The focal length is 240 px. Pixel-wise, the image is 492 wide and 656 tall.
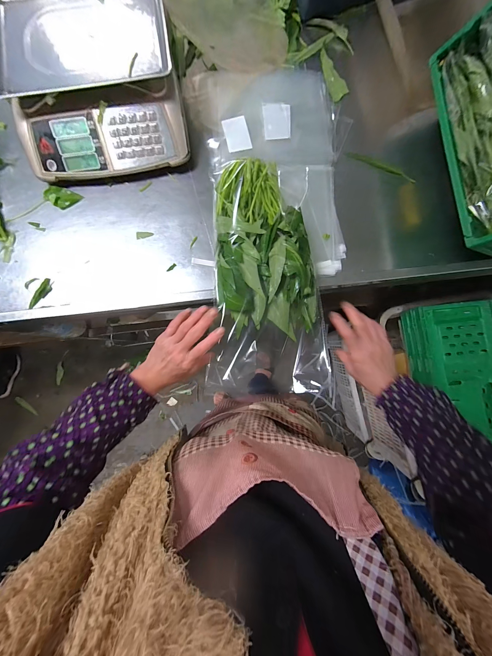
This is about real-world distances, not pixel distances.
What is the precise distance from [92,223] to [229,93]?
446mm

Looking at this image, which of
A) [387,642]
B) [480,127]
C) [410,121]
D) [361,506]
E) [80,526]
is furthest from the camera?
[410,121]

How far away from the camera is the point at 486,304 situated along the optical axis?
2.158 feet

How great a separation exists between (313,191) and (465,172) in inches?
10.68

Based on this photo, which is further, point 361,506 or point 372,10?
point 372,10

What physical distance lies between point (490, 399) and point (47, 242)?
1184 millimetres

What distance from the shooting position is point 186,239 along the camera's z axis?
1.773ft

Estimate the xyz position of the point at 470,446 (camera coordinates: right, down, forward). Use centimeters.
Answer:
(29.1, 15.3, 31.0)

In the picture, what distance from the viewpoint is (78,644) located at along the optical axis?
0.432 feet

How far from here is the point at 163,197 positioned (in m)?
0.547

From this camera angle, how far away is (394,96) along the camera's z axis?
2.095ft

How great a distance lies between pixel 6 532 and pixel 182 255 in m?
0.485

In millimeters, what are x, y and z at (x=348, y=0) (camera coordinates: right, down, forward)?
(245, -782, 571)

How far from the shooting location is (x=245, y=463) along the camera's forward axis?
234mm

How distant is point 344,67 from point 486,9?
29.9cm

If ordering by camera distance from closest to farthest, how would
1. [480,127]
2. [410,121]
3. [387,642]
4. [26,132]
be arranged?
[387,642]
[480,127]
[26,132]
[410,121]

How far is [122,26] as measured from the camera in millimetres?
466

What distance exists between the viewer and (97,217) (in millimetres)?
547

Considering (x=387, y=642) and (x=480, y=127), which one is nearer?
(x=387, y=642)

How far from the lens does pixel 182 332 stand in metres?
0.378

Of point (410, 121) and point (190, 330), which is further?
point (410, 121)

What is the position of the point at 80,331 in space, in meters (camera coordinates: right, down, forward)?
(-0.510, 0.010, 0.739)

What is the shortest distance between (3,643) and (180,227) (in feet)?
1.880
